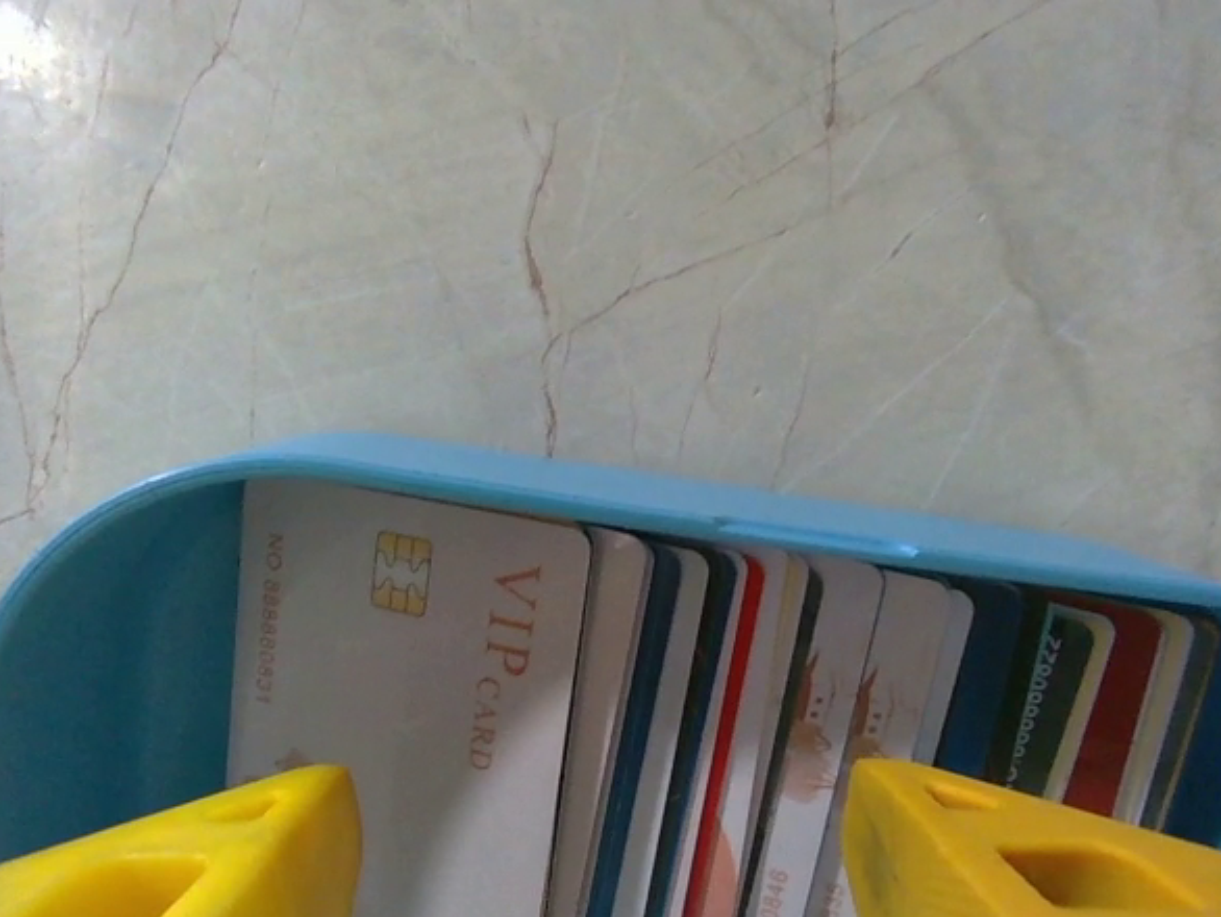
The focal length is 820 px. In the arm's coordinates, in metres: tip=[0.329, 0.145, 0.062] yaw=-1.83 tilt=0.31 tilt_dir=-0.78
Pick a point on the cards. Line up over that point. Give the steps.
Cards: at (724, 730)
Spot straight below the gripper: (574, 720)
Offset right in the picture ≈ 0.023 m
Offset up in the picture ≈ -0.004 m
Picture right, in the arm's axes = (cos(yaw), sin(yaw)) = (cos(-1.83), sin(-1.83)) = (-0.256, -0.967)
Picture up, in the arm's axes = (-sin(yaw), cos(yaw)) = (0.967, -0.256)
Move = offset right · picture right + offset up · picture up = 0.023 · (-0.256, -0.967) + (-0.004) · (0.967, -0.256) = (-0.010, -0.021) m
New position = tip + move = (0.329, 0.145) + (-0.010, -0.021) = (0.319, 0.124) m
Length of the move = √((-0.010)² + (-0.021)²) = 0.023 m
Already lined up (within 0.02 m)? 0.023 ≥ 0.02, so no
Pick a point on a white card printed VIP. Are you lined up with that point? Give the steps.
White card printed VIP: at (411, 688)
Spot straight below the gripper: (574, 720)
Offset right in the picture ≈ -0.022 m
Offset up in the picture ≈ 0.002 m
Picture right, in the arm's axes = (cos(yaw), sin(yaw)) = (cos(-1.83), sin(-1.83)) = (-0.256, -0.967)
Picture up, in the arm's axes = (-sin(yaw), cos(yaw)) = (0.967, -0.256)
Move = offset right · picture right + offset up · picture up = -0.022 · (-0.256, -0.967) + 0.002 · (0.967, -0.256) = (0.008, 0.021) m
New position = tip + move = (0.329, 0.145) + (0.008, 0.021) = (0.337, 0.166) m
Length of the move = √(0.008² + 0.021²) = 0.022 m
Lined up (within 0.02 m)? 0.022 ≥ 0.02, so no
